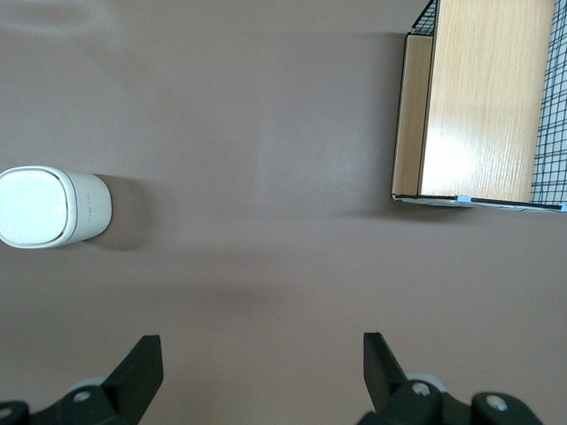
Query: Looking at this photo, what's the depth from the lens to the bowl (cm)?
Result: Not found.
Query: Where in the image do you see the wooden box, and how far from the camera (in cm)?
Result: 478,97, 46.7 cm
